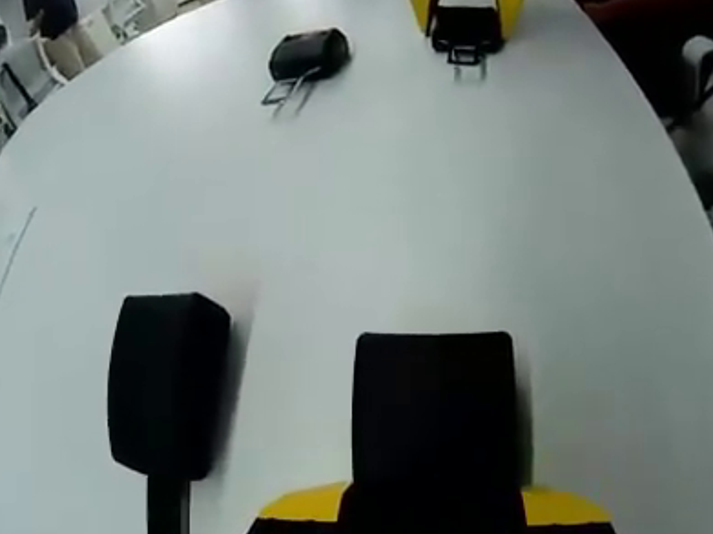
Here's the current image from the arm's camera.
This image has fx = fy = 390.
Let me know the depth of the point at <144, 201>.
238 mm
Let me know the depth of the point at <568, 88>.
204 mm
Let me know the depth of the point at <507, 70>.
223 mm
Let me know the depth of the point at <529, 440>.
117 mm
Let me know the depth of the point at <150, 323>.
144 mm
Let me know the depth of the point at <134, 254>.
215 mm
